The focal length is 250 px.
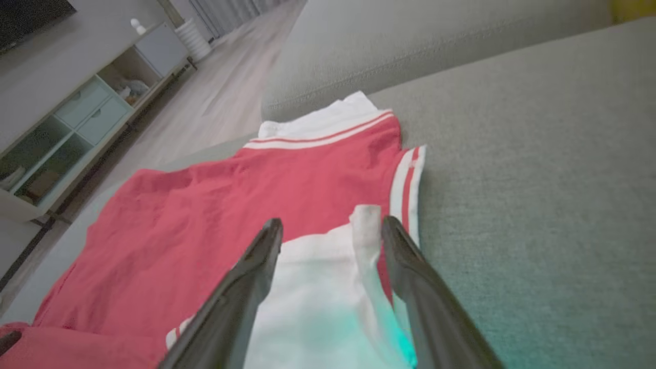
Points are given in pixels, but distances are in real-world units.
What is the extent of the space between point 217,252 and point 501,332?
17.9 cm

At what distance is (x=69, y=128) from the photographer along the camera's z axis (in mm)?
1554

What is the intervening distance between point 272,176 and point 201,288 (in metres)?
0.103

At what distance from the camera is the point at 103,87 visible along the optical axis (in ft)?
5.735

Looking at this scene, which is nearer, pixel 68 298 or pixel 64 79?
pixel 68 298

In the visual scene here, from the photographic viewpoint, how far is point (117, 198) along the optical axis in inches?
10.86

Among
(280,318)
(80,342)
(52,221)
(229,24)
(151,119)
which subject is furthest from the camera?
(229,24)

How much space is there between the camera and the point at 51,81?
171.1cm

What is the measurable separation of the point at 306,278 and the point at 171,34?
3138mm

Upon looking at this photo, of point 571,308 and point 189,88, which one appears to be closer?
point 571,308

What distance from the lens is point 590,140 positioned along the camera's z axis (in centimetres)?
12.9

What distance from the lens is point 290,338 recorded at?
118mm

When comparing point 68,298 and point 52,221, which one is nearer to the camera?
point 68,298

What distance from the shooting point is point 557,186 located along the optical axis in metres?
0.121

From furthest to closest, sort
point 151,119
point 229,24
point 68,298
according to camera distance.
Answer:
point 229,24 > point 151,119 > point 68,298

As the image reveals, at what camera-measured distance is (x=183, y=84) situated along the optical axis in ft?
8.000

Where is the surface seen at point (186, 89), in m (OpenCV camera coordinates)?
(-1.291, -1.046, 2.258)

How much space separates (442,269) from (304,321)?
0.230 feet

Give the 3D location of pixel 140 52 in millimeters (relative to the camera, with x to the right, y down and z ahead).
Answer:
(-1571, -1276, 2039)

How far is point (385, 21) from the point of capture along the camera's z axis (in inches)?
15.61

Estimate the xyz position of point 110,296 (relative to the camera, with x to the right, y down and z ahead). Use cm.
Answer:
(-18.6, 7.8, 20.8)

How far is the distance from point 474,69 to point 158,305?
12.72 inches

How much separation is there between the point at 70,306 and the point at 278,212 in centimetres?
20.7
